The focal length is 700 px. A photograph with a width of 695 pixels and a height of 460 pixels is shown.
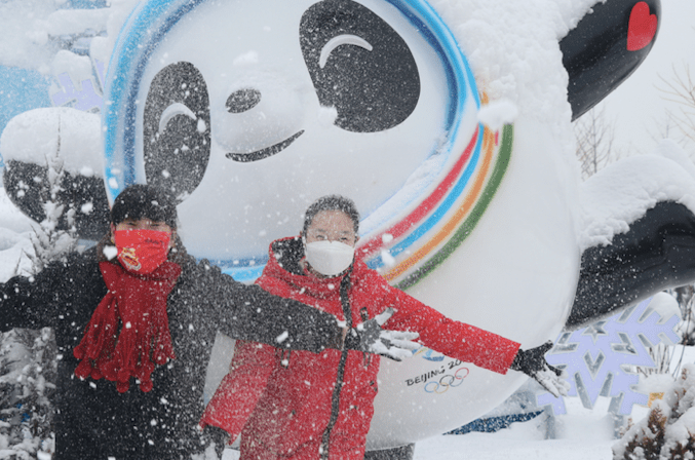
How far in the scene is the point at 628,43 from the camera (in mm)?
2480

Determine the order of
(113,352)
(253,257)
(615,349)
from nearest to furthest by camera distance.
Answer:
1. (113,352)
2. (253,257)
3. (615,349)

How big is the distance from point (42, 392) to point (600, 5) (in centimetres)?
242

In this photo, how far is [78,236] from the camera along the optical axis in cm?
281

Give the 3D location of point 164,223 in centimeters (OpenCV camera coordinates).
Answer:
(-51, -2, 192)

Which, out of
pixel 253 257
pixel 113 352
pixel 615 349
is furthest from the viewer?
pixel 615 349

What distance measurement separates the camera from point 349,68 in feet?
7.23

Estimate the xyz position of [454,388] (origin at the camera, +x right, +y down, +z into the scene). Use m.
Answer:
(0.34, 0.51, 2.28)

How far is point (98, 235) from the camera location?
2954mm

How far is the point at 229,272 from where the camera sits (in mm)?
2273

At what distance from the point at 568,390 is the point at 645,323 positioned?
9.55 ft

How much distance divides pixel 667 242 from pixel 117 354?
5.83 ft

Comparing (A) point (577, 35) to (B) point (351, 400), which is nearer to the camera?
(B) point (351, 400)

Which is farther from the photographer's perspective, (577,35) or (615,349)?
(615,349)

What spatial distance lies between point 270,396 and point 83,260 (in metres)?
0.68

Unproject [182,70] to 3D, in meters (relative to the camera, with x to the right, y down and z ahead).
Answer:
(-0.57, -0.55, 2.35)

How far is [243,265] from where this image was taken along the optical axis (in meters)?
2.28

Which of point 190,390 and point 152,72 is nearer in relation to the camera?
point 190,390

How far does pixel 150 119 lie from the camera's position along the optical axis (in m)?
2.43

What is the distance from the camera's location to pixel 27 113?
9.55 ft

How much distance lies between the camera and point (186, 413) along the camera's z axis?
1.99 meters

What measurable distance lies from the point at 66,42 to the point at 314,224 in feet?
13.6

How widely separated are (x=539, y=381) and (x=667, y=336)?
297 cm
